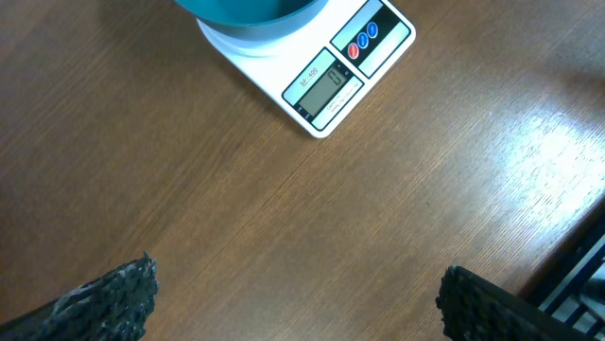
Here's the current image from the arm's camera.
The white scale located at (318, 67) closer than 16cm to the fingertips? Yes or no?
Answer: No
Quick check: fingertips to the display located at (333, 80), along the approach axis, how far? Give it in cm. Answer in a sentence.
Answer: Only counting the approach direction, the display located at (333, 80) is forward of the fingertip plane by 24.8cm.
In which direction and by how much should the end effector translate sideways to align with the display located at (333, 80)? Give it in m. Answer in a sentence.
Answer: I need to move sideways to line up with the display located at (333, 80), and the move is 0.030m right.
